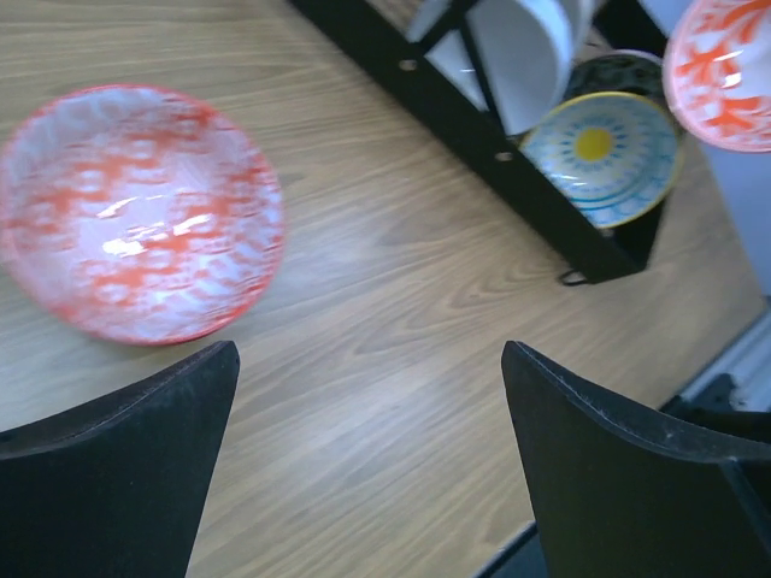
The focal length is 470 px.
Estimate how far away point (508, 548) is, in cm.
36.0
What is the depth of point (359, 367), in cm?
32.8
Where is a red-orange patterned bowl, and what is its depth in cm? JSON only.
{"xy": [142, 217], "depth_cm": 24.7}
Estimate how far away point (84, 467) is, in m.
0.077
